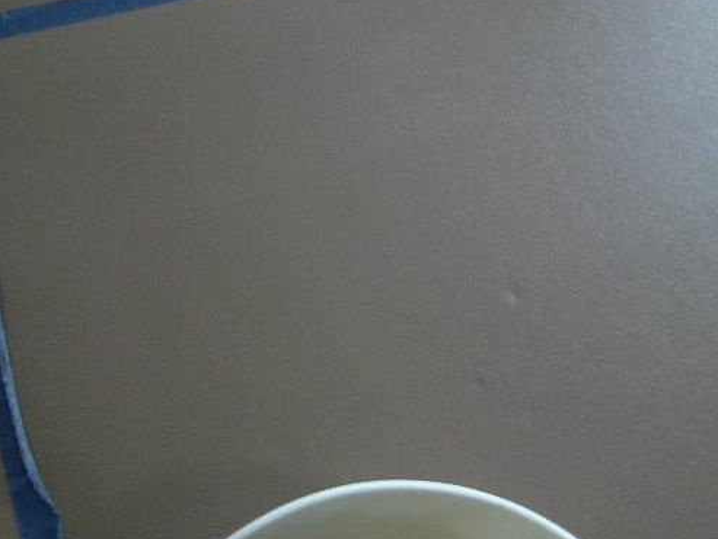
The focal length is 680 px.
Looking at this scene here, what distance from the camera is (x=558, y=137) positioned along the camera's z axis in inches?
9.04

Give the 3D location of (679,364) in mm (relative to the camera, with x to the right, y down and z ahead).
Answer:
(97, 29, 206)

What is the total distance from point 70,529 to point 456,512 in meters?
0.096

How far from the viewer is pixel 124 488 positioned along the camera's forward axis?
0.557ft

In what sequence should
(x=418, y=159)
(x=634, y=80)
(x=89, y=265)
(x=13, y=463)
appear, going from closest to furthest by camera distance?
(x=13, y=463)
(x=89, y=265)
(x=418, y=159)
(x=634, y=80)

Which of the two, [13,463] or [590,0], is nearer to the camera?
[13,463]

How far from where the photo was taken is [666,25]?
256 mm

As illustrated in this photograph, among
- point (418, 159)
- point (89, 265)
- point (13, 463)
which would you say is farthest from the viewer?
point (418, 159)

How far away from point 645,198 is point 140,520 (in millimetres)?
183

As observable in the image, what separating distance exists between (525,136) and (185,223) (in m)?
0.114

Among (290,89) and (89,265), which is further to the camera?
(290,89)

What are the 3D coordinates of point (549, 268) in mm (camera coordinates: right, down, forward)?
(59, 0, 211)

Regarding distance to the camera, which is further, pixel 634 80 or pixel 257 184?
pixel 634 80

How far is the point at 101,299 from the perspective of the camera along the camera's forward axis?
0.613 ft

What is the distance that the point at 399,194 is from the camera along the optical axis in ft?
0.698

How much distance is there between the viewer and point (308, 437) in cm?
18.2

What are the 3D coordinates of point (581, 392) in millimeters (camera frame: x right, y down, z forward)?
(65, 36, 198)

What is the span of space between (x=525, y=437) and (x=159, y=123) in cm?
14.4

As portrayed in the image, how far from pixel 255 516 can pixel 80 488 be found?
0.146ft

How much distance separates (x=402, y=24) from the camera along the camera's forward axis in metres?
0.237

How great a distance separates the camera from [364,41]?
0.762 ft

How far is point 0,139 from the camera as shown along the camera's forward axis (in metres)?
0.199

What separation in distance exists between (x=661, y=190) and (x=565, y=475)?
0.337ft
